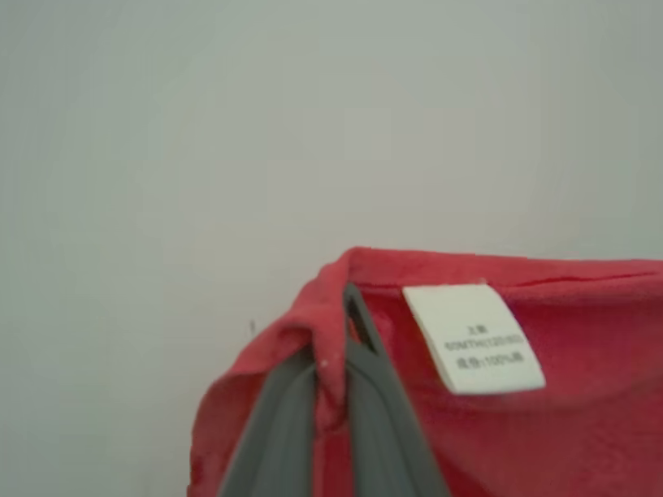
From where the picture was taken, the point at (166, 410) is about 263 millimetres away.
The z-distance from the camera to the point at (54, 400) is 237 millimetres.
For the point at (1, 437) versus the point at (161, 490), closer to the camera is the point at (1, 437).
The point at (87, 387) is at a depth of 243 millimetres.
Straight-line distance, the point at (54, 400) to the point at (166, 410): 66 millimetres.
